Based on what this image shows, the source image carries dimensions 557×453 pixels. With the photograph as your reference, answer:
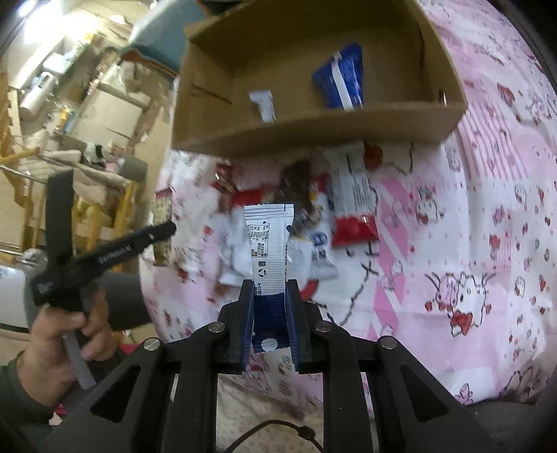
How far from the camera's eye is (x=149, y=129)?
1791 mm

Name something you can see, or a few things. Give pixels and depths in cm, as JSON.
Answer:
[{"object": "slim white-and-navy stick packet", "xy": [268, 244], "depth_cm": 11.8}]

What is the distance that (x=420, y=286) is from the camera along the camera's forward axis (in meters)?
0.140

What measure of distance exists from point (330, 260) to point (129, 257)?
176 millimetres

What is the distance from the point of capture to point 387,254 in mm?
165

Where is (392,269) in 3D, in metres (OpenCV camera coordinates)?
(0.104, 0.032, 0.160)

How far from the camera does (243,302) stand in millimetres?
91

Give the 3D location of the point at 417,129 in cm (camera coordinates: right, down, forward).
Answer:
(11.8, -8.2, 12.6)

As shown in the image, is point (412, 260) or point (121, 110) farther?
point (121, 110)

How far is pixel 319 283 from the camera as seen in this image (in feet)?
0.628

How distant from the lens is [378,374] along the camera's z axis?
5.3 cm

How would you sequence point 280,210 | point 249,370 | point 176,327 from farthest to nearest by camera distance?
point 176,327 → point 249,370 → point 280,210

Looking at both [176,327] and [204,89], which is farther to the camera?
[176,327]

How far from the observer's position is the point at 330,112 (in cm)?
12.3

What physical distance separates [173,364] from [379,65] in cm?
30.7

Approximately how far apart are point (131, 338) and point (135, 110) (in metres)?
2.550

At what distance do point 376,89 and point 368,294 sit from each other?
0.700ft

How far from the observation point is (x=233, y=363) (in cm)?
6.1
